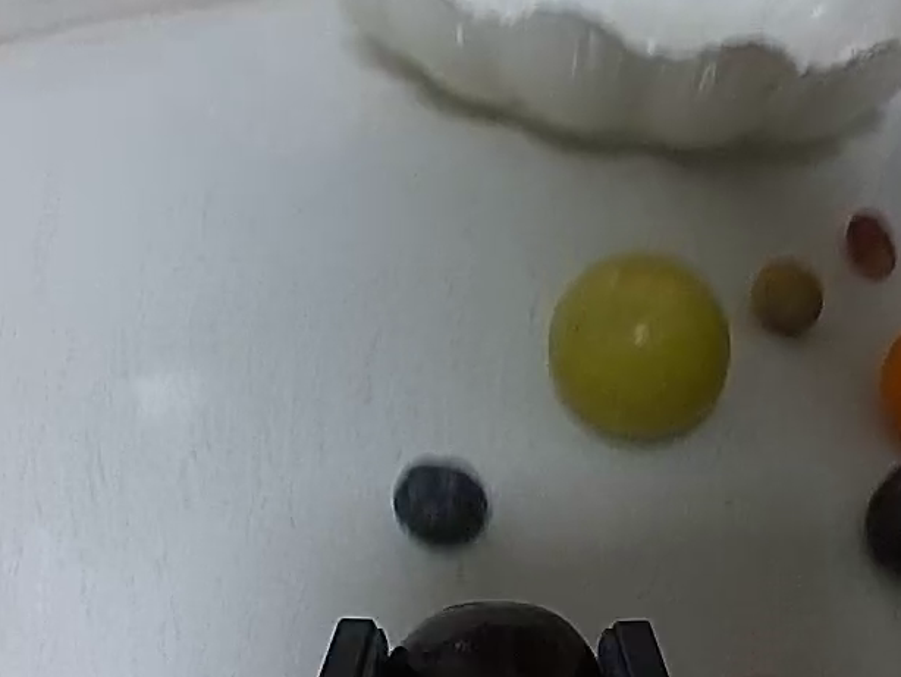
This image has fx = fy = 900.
Query: Find the true width of the yellow fruit at 636,329. [mm] Answer in JSON.
Result: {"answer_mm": 46}
Query: Depth estimate for the blueberry at 440,502, please. [mm] Answer in JSON.
Result: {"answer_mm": 208}
Query: Estimate the camera's range to the yellow fruit at 636,329. [mm] Answer in JSON.
Result: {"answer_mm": 217}
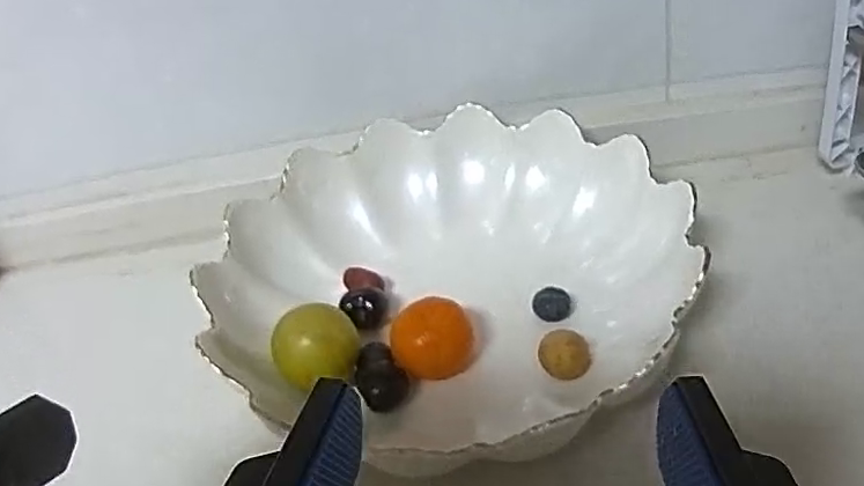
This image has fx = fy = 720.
Query: Find the true width of the orange at 430,337. [mm] Answer in JSON.
Result: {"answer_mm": 45}
Query: Depth estimate for the orange at 430,337, please. [mm] Answer in JSON.
Result: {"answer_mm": 369}
Query: Estimate the camera's range to the green fruit at 315,343. [mm] Answer in JSON.
Result: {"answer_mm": 355}
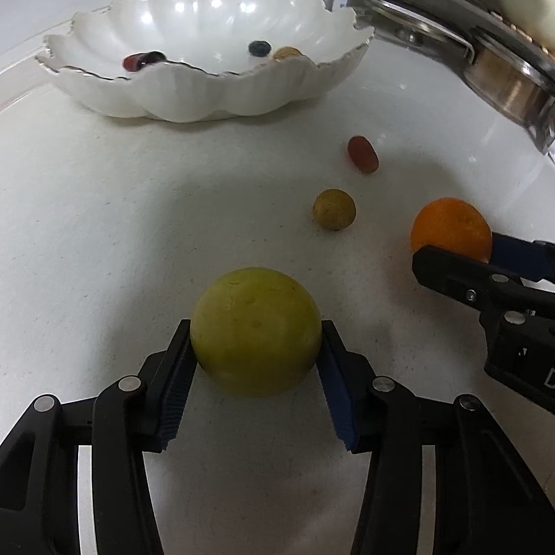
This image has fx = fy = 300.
Query: Find the true width of the yellow-green round fruit at 255,323. [mm] Answer in JSON.
Result: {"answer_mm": 43}
Query: Depth estimate for the white scalloped bowl, please. [mm] Answer in JSON.
Result: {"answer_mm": 132}
Query: Estimate the camera's range to the blueberry at 258,48. [mm] Answer in JSON.
Result: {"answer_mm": 249}
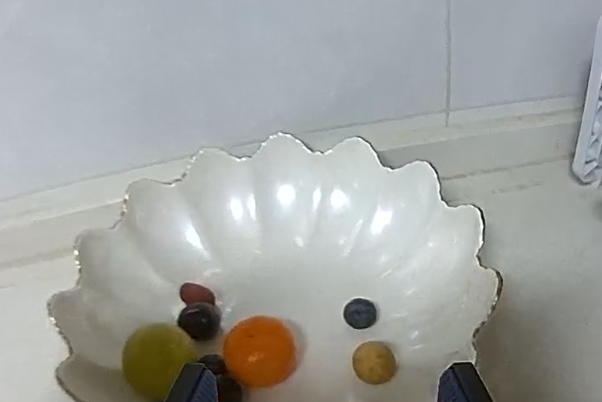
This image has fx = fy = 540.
Query: Depth estimate for the green fruit, please. [mm] Answer in JSON.
Result: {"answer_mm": 304}
Query: Estimate the camera's range to the orange. [mm] Answer in JSON.
Result: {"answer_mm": 315}
